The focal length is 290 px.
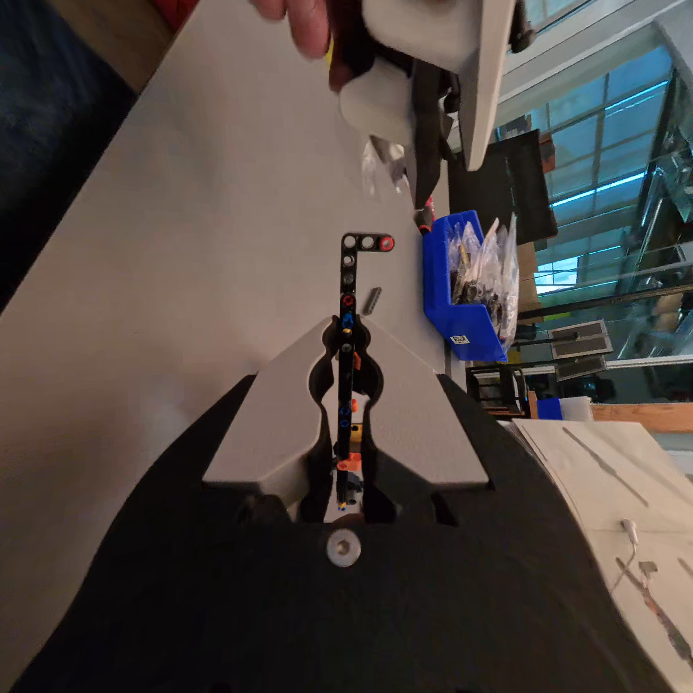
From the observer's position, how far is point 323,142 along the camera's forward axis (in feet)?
1.075

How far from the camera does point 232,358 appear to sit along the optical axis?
0.189 m

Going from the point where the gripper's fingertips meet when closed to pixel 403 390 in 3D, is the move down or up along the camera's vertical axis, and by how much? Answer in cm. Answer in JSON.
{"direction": "down", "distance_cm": 2.8}

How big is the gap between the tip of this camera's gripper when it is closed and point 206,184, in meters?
0.137

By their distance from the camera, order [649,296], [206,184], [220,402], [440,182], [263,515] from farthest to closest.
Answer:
[649,296], [440,182], [206,184], [220,402], [263,515]

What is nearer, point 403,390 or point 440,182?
point 403,390

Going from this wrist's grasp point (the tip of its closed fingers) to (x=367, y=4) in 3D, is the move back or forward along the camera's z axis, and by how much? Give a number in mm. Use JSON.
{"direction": "back", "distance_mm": 36}

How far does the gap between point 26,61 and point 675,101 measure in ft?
20.146

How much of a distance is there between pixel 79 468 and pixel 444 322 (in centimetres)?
53.2

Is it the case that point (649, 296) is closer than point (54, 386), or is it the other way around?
point (54, 386)

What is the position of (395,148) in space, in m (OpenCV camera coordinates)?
(0.098, -0.398, 0.585)

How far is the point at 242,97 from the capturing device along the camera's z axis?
9.16 inches

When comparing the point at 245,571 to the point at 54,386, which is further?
the point at 54,386

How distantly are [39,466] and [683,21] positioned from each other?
18.641 feet

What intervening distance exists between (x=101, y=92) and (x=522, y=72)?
220.72 inches

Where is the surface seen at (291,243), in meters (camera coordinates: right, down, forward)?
(-0.048, -0.091, 0.256)

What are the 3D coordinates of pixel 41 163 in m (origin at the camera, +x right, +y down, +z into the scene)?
(-0.143, -0.086, 0.136)

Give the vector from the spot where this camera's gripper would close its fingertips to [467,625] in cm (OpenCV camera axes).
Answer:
(1.7, 5.5, -11.1)

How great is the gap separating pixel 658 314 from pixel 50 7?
6114mm

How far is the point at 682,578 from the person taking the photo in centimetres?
27.1

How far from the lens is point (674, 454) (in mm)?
2776

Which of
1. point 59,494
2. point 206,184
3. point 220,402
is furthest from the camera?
point 206,184

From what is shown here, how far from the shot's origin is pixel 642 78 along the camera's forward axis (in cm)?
368.9

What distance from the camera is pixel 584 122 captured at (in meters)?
4.194

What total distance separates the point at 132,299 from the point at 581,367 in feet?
8.731

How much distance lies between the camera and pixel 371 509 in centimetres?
22.2

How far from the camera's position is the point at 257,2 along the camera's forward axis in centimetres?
13.3
